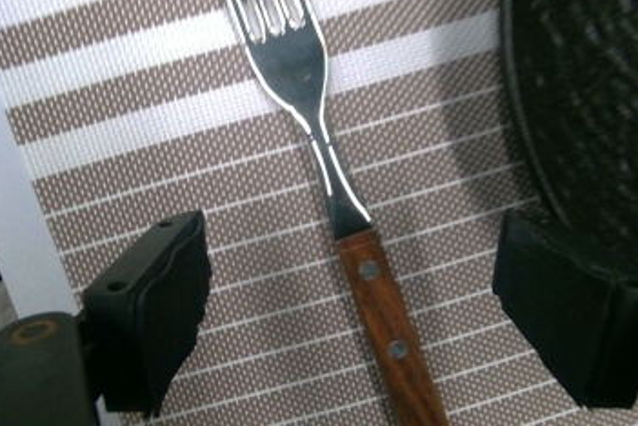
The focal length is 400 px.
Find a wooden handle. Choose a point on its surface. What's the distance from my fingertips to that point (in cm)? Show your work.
Where the fingertips would meet: at (348, 230), depth ≈ 11.2 cm
Wooden handle: at (413, 392), depth ≈ 12.9 cm
Forward = object depth − fingertip depth = 12.9 − 11.2 = 1.7 cm
Right of the fingertips ≈ 2.3 cm
Down from the fingertips ≈ 5.4 cm
Total distance = √(forward² + right² + down²) = √(1.7² + 2.3² + 5.4²) = 6.1 cm
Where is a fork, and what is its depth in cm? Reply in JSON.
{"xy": [273, 15], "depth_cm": 12.1}
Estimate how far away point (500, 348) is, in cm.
13.7
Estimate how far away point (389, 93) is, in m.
0.125
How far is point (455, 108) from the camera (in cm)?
12.6
